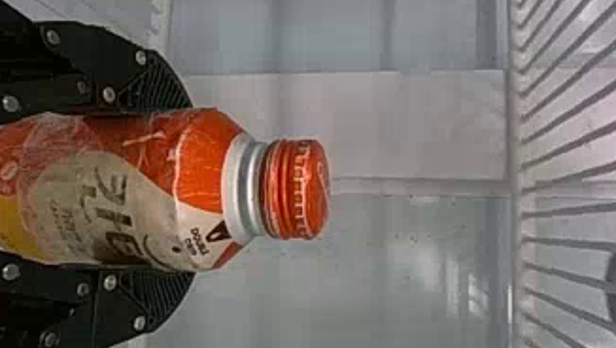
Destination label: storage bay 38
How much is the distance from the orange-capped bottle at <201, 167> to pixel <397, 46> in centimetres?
26
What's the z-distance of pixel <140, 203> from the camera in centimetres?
13
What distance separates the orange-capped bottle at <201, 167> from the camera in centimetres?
13
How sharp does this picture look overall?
Slightly blurry and grainy
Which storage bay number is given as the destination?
The destination is storage bay 38.
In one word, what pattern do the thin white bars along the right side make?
Stripes
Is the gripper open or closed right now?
Closed around a bottle
